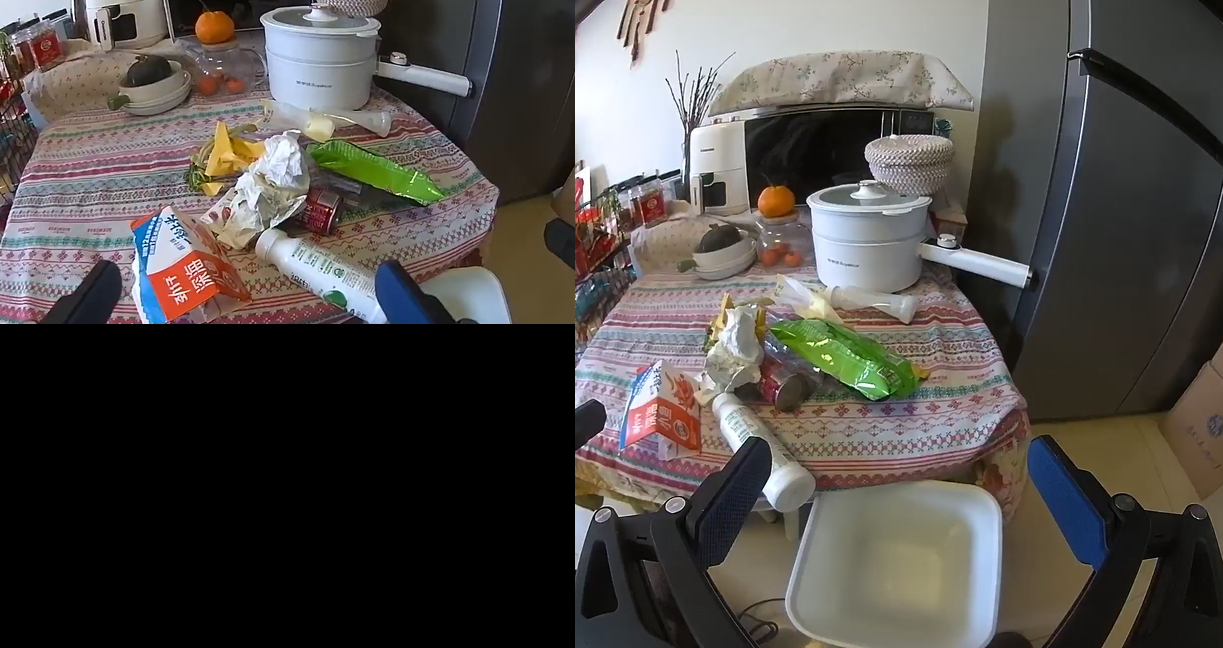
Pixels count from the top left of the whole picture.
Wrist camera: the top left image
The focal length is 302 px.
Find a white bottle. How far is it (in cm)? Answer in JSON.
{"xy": [322, 272], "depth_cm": 27.3}
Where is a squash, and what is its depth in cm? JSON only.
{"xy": [147, 71], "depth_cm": 58.4}
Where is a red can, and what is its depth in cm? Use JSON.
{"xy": [321, 211], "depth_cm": 33.2}
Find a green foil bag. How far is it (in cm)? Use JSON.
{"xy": [377, 169], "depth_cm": 32.3}
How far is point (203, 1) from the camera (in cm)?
58.8
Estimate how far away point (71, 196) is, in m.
0.433
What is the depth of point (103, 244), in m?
0.363
